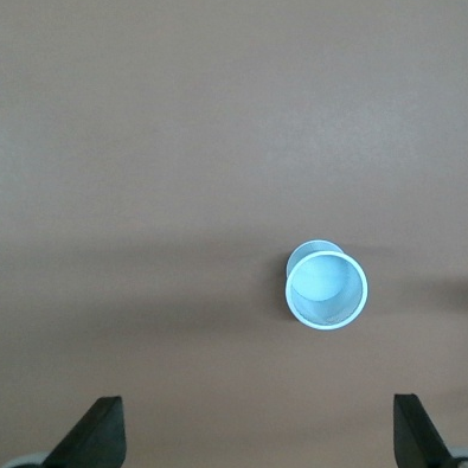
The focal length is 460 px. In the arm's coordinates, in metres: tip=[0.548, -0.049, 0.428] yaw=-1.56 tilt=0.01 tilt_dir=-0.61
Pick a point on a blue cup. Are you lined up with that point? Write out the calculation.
Blue cup: pixel (325, 287)
Going straight down, the gripper lands at: (276, 245)
Offset right in the picture: about 0.061 m
Offset up in the picture: about -0.054 m
Picture right, in the arm's axes = (cos(yaw), sin(yaw)) = (cos(-1.56), sin(-1.56)) = (0.011, -1.000)
Picture up, in the arm's axes = (-sin(yaw), cos(yaw)) = (1.000, 0.011)
Move = offset right * picture right + offset up * picture up = 0.061 * (0.011, -1.000) + (-0.054) * (1.000, 0.011) = (-0.053, -0.062) m
Goal = tip + move = (0.548, -0.049) + (-0.053, -0.062) = (0.495, -0.111) m
Distance to move = sqrt((-0.053)^2 + (-0.062)^2) = 0.082 m
Lined up (within 0.02 m)? 0.082 >= 0.02, so no
